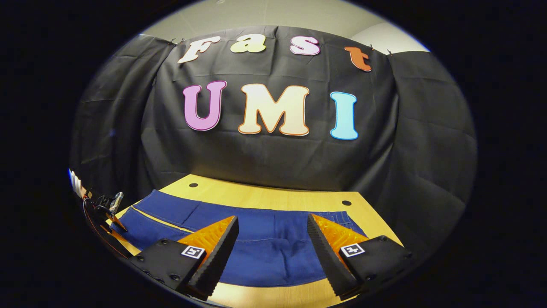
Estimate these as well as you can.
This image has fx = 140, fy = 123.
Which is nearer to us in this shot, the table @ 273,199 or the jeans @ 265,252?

jeans

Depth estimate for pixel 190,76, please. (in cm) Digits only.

57.4

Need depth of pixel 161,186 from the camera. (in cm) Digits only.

76.0

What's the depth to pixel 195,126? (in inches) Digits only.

25.7

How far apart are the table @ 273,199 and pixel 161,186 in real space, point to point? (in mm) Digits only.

873

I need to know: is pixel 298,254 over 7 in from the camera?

Yes.

